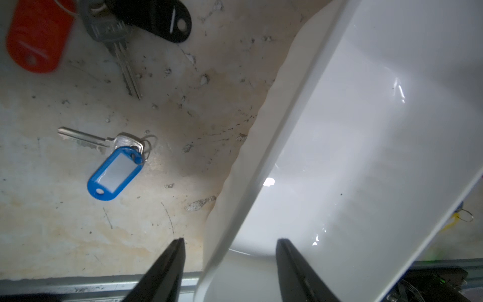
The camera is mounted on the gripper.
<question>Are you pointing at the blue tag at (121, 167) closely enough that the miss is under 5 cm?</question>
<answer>No.</answer>
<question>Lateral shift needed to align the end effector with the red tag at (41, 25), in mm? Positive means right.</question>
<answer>-111</answer>
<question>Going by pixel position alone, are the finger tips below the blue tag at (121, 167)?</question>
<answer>Yes.</answer>
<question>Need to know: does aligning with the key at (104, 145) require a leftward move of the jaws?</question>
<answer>Yes.</answer>
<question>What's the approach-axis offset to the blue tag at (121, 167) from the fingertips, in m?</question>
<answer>0.046</answer>
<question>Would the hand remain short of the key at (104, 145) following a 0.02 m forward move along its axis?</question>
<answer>Yes.</answer>
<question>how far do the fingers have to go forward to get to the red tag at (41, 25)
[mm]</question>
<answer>54</answer>
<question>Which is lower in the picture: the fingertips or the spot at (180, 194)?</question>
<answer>The fingertips.</answer>
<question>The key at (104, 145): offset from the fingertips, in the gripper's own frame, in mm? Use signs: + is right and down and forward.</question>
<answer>-95, -37, 48</answer>
